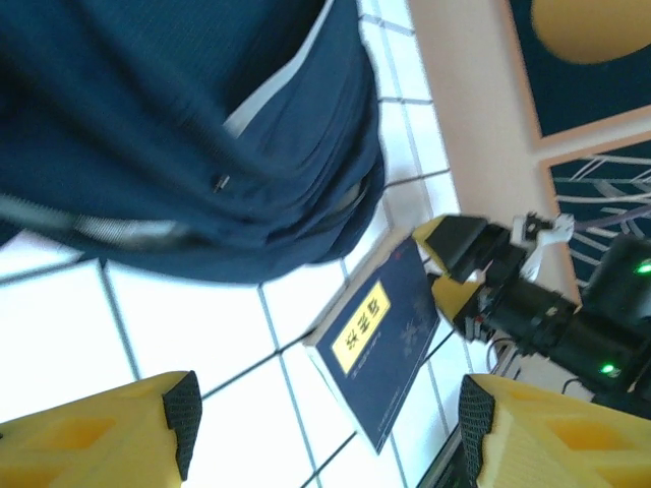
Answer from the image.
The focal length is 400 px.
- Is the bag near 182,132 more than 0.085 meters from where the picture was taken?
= yes
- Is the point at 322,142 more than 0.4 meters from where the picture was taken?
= no
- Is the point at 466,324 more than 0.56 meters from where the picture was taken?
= no
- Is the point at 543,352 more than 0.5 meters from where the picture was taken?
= no
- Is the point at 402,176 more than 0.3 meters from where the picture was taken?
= yes
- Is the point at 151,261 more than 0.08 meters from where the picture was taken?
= yes
